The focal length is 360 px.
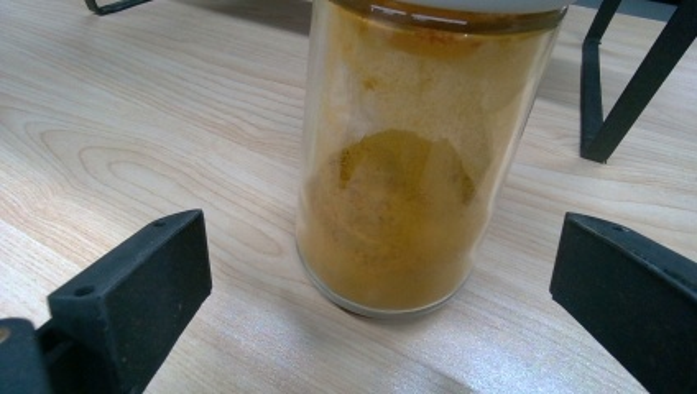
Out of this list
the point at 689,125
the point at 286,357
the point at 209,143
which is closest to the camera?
the point at 286,357

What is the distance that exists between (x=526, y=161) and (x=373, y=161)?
0.11 meters

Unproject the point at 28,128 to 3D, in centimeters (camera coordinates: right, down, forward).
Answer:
(-12.1, -2.6, 13.4)

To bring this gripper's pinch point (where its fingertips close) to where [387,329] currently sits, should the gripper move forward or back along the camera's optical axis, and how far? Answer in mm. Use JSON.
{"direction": "back", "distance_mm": 22}

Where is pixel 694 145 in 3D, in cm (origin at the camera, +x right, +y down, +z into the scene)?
(15.4, -2.3, 15.8)

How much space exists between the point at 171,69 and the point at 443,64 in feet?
0.56

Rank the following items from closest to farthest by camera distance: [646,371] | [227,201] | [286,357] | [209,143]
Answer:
[646,371] < [286,357] < [227,201] < [209,143]

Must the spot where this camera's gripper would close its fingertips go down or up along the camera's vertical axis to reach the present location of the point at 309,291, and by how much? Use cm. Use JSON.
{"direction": "down", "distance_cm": 1.9}

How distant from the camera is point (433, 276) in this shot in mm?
80

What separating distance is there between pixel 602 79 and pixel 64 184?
258 mm

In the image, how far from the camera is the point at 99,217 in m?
0.11

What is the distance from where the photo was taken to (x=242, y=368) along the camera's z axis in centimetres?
8.0

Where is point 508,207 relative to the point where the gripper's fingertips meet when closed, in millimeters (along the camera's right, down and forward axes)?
(47, -3, 12)

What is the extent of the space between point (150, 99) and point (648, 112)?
0.24 m

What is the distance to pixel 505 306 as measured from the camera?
0.320ft

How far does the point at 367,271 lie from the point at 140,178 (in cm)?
8.9

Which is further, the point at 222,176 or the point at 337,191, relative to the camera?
the point at 222,176

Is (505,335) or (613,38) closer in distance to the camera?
(505,335)

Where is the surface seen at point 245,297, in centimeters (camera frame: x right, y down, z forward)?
(-2.7, 2.6, 9.3)

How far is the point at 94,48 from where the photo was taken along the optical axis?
0.19m

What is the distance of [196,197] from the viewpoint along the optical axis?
11.7 cm

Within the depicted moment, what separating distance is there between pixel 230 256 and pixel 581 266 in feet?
0.28

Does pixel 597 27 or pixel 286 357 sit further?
pixel 597 27

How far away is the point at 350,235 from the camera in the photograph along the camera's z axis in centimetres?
7.4

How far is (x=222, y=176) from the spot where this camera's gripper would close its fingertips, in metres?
0.06

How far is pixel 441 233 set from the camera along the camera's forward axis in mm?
70

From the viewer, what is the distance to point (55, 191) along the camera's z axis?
11.3 cm
